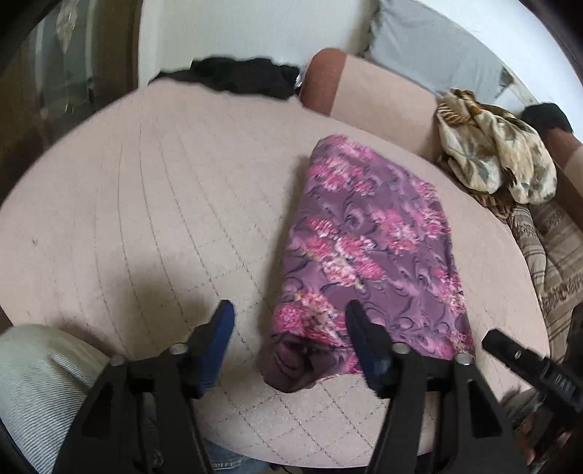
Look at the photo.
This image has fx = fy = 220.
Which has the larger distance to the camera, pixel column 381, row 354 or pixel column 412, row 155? pixel column 412, row 155
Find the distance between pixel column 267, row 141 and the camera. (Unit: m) 0.355 m
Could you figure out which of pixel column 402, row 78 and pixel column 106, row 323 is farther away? pixel column 402, row 78
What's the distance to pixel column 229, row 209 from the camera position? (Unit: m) 0.235 m
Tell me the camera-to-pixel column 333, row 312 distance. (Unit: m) 0.152 m
